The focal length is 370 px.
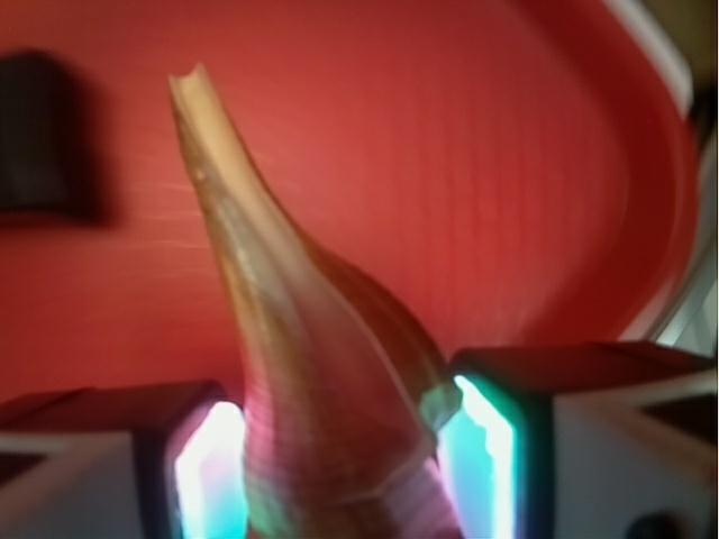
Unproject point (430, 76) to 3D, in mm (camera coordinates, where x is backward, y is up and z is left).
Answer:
(-120, 66, -30)

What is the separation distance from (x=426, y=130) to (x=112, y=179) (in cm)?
10.0

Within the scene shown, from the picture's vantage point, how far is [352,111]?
11.8cm

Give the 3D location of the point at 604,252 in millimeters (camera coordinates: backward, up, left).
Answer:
(-128, 8, -95)

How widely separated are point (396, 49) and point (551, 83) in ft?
0.186

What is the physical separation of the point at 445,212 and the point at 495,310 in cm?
3.8

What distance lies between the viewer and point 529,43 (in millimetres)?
123

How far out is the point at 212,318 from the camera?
117 mm

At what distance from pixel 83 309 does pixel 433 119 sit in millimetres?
128

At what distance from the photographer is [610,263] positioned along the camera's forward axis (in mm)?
126

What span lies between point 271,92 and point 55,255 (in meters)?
0.085

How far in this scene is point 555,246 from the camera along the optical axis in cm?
12.8

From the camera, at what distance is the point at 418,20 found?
118 mm

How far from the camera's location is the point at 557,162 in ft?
0.414

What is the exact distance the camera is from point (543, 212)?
12.7 cm

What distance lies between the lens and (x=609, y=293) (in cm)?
12.3

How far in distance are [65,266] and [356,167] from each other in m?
0.097

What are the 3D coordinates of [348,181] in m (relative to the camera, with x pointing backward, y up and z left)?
(-0.120, 0.030, -0.002)
